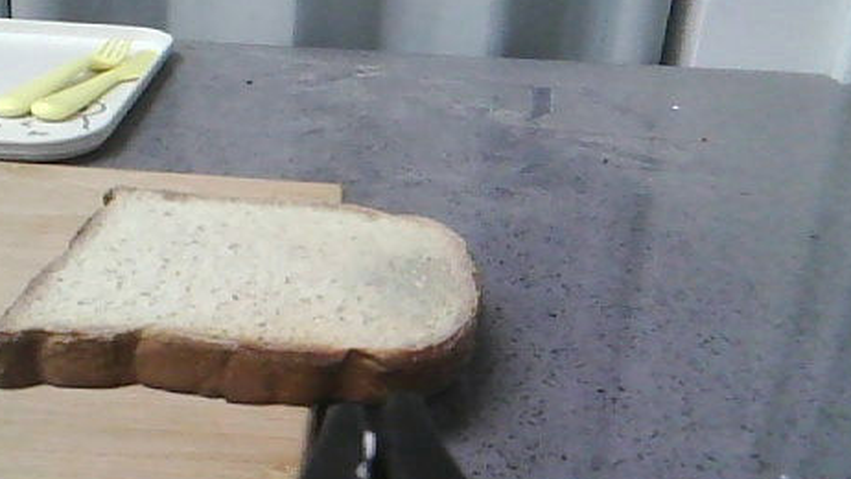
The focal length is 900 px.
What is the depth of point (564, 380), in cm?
30.2
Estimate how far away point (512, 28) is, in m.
0.741
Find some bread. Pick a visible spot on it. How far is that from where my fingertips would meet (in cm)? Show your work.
Where the fingertips would meet: at (389, 469), depth ≈ 11.7 cm
Bread: at (221, 297), depth ≈ 27.4 cm
Forward = object depth − fingertip depth = 27.4 − 11.7 = 15.7 cm
Right of the fingertips ≈ -4.7 cm
Down from the fingertips ≈ -0.9 cm
Distance = √(forward² + right² + down²) = √(15.7² + (-4.7)² + (-0.9)²) = 16.4 cm
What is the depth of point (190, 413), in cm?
24.8
